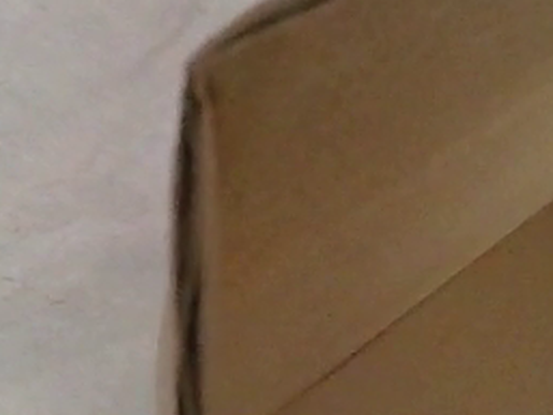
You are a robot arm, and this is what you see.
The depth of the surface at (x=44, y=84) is 307 mm.
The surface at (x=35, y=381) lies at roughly 268 mm from the camera.
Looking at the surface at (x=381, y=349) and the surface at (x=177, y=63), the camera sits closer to the surface at (x=381, y=349).
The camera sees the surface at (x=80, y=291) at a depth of 281 mm.
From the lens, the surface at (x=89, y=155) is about 300 mm away.
